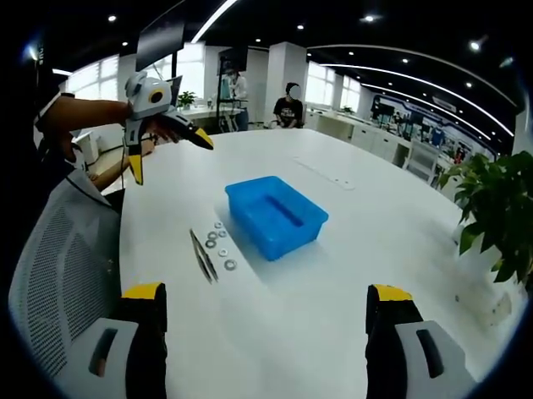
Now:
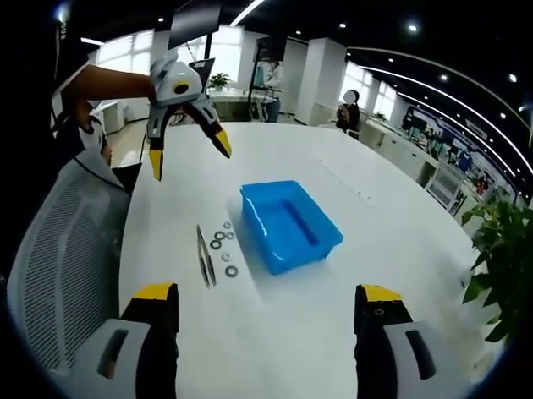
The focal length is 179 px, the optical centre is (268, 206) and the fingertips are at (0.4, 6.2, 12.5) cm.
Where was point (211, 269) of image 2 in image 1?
[210, 265]
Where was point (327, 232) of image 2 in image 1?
[312, 214]
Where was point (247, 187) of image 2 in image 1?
[231, 187]
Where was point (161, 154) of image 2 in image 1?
[140, 160]
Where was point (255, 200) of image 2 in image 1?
[240, 198]
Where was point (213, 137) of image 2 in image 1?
[192, 136]
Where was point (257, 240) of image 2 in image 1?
[249, 232]
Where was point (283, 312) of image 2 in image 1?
[287, 293]
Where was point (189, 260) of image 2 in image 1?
[187, 260]
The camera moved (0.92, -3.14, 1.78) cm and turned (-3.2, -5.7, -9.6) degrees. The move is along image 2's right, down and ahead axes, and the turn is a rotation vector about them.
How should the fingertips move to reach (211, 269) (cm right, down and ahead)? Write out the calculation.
Match in image 1: (210, 265)
Lens distortion: too large to triangulate
Estimated depth ≈ 24.3 cm
Right of the camera ≈ -8.4 cm
Down from the camera ≈ 9.3 cm
From the fingertips = (right, down, depth) - fingertips = (-8.4, 9.3, 24.3) - (0.4, 6.2, 12.5) = (-8.8, 3.1, 11.8) cm
Between the fingers? no
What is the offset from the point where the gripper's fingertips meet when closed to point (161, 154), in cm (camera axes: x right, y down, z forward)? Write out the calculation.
Match in image 1: (140, 160)
Lens distortion: too large to triangulate
Estimated depth ≈ 23.6 cm
Right of the camera ≈ -16.9 cm
Down from the camera ≈ -8.2 cm
From the fingertips = (right, down, depth) - fingertips = (-16.9, -8.2, 23.6) - (0.4, 6.2, 12.5) = (-17.3, -14.4, 11.1) cm
Between the fingers? no
